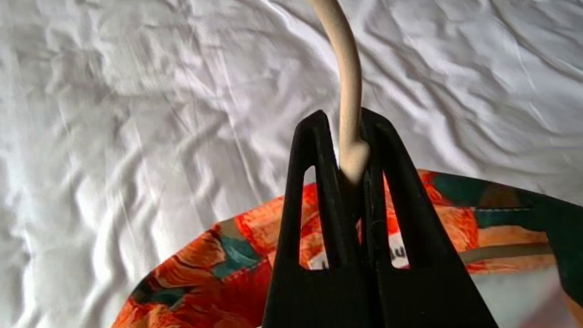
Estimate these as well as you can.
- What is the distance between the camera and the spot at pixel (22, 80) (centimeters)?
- 57.4 cm
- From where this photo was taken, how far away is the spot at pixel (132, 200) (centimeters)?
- 49.8 cm
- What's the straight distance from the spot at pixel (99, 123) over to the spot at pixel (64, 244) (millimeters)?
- 145 mm
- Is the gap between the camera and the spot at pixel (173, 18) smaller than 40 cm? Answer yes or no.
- no
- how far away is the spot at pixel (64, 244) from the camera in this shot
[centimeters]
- 47.4 cm
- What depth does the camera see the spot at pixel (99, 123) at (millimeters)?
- 545 mm
